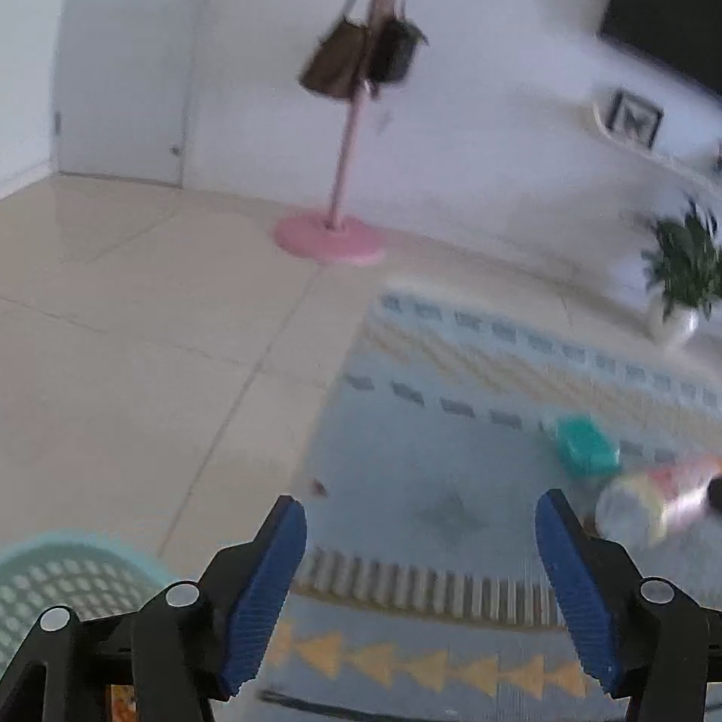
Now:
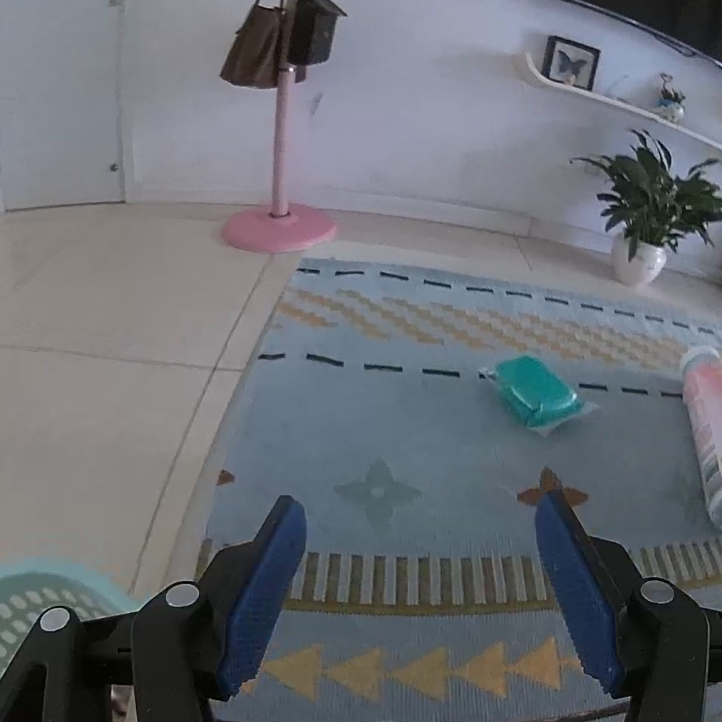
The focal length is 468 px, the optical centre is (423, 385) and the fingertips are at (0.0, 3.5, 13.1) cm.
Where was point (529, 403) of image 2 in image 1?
[580, 457]
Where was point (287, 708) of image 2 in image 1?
[365, 694]
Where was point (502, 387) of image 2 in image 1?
[559, 440]
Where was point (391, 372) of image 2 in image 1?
[464, 413]
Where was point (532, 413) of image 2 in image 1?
[582, 466]
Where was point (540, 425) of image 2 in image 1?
[588, 478]
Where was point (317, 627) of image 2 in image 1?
[395, 627]
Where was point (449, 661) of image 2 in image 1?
[501, 666]
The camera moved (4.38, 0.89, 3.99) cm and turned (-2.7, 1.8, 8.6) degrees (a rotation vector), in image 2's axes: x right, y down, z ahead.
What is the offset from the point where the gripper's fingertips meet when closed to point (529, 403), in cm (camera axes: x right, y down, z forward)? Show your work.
In image 1: (580, 457)
Lens distortion: too large to triangulate
Depth by eye ≈ 28.6 cm
Right of the camera = (x - centre x) · depth / focal length = (529 - 423) · 28.6 / 468 = 6.5 cm
Down from the camera = (y - centre y) · depth / focal length = (403 - 385) · 28.6 / 468 = 1.1 cm
From the fingertips = (right, down, depth) - fingertips = (6.5, 1.1, 28.6) - (0.0, 3.5, 13.1) = (6.5, -2.4, 15.5) cm
Between the fingers? no
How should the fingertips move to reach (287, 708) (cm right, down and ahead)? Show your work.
In image 1: (365, 694)
Lens distortion: too large to triangulate
Depth by eye ≈ 15.0 cm
Right of the camera ≈ -5.5 cm
Down from the camera ≈ 13.1 cm
From the fingertips = (right, down, depth) - fingertips = (-5.5, 13.1, 15.0) - (0.0, 3.5, 13.1) = (-5.5, 9.6, 1.9) cm
Between the fingers? no
